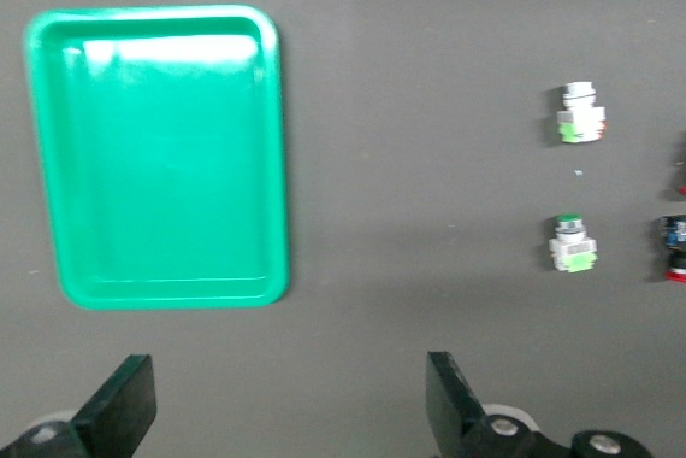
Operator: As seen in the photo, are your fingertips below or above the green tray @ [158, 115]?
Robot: below
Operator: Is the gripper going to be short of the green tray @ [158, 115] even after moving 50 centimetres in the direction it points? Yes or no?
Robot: no
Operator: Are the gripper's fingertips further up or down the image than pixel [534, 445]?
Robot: up
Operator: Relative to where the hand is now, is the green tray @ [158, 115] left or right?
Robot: left
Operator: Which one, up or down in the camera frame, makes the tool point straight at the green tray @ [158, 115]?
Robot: up
